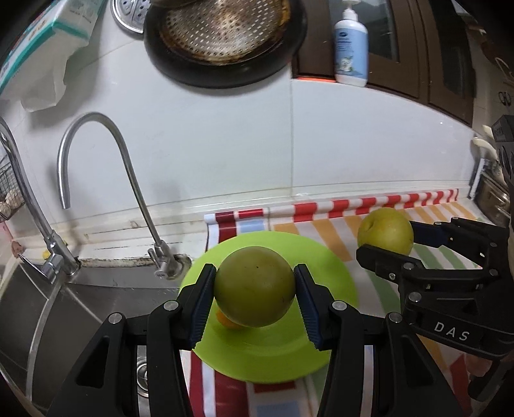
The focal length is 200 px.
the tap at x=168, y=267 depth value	270 millimeters
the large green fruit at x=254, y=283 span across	43 millimeters
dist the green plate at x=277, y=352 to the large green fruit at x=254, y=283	137 millimeters
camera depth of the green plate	171 millimeters
